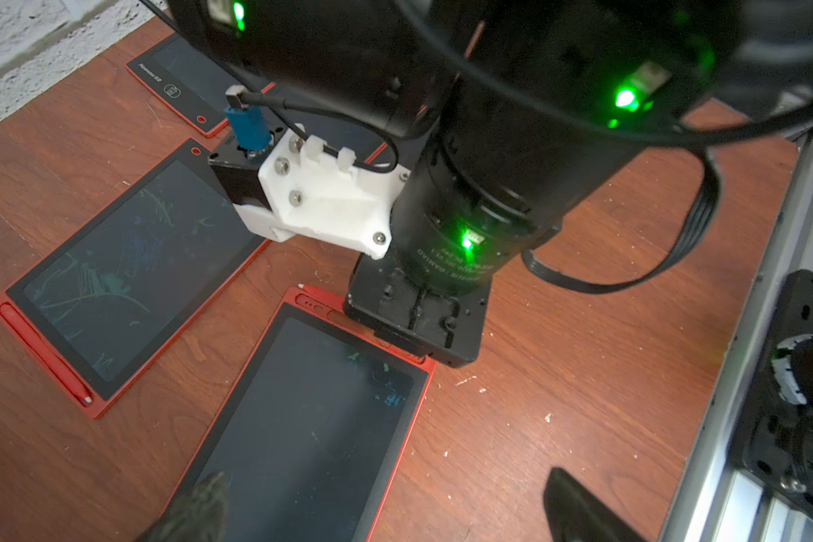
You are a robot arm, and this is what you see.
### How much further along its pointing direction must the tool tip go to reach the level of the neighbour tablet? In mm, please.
approximately 202 mm

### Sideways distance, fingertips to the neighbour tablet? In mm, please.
left 225 mm

